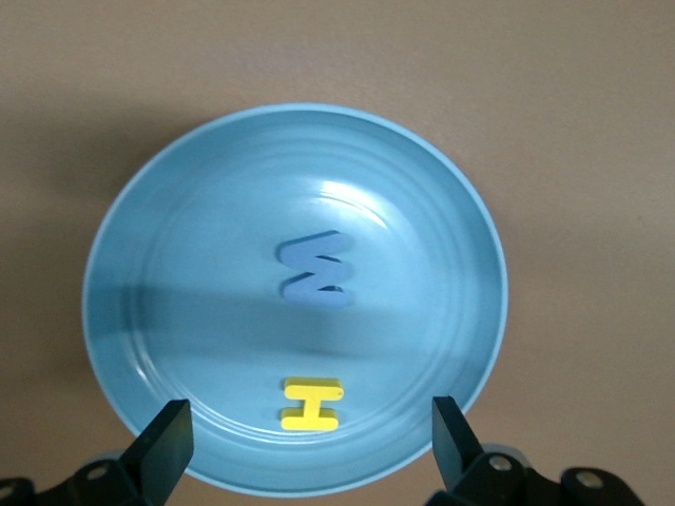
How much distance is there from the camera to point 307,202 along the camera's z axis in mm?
196

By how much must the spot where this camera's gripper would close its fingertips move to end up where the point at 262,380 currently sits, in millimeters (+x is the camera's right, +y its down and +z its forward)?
(-31, 7, 54)

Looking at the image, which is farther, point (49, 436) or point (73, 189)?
point (49, 436)

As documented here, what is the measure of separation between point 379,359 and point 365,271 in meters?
0.052

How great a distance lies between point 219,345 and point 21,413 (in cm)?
10.9

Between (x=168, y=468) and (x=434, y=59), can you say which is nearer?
(x=168, y=468)

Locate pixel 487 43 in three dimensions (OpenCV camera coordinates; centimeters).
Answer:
(7.1, -10.1, 19.4)

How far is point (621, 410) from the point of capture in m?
0.262

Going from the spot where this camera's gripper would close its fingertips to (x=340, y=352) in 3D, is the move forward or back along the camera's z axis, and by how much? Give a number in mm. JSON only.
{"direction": "forward", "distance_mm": 56}

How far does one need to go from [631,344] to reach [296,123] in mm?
239

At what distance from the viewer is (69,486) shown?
0.098 meters

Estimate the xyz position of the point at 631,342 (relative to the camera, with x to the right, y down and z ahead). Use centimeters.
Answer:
(18.0, 5.4, 24.9)

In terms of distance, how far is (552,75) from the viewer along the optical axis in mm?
201

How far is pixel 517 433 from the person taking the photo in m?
0.256

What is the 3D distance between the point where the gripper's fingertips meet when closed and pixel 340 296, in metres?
0.057

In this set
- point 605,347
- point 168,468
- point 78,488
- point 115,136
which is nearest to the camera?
point 78,488

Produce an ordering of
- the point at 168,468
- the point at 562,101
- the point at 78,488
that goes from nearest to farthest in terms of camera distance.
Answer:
the point at 78,488
the point at 168,468
the point at 562,101

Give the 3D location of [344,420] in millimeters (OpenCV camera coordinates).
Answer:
(3, 93, 228)

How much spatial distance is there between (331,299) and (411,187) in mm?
68

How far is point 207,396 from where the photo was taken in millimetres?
214

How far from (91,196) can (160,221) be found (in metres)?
0.036

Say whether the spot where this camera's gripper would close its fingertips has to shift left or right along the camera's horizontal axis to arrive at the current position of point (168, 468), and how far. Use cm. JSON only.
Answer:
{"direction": "left", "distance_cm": 4.3}

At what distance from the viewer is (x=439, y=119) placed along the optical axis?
0.656ft

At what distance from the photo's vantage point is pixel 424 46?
190 millimetres

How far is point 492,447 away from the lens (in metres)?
0.243

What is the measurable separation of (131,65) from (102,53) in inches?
0.47

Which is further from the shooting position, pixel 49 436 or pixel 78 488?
pixel 49 436
